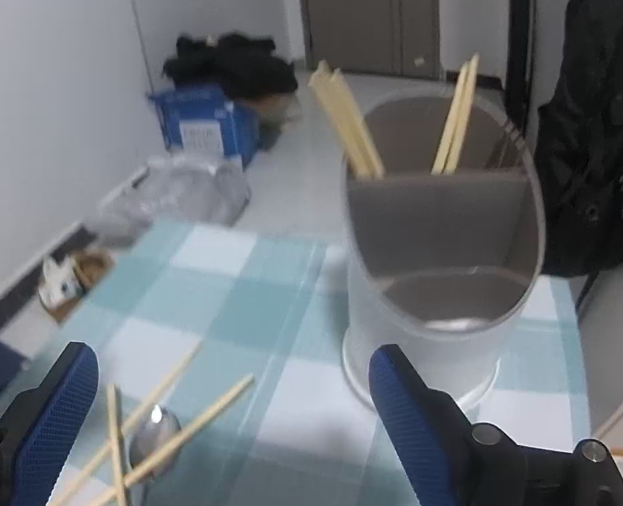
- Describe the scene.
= A gripper reaches over a table with a checked cloth, where a divided holder stands near some loose utensils. Behind the table is a pale floor with a blue box, a plastic bag and dark items along the wall.
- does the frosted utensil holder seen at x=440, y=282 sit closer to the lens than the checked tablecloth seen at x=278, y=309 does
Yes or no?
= Yes.
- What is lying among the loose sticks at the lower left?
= It is a metal spoon.
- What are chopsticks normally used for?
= Picking up and eating food.
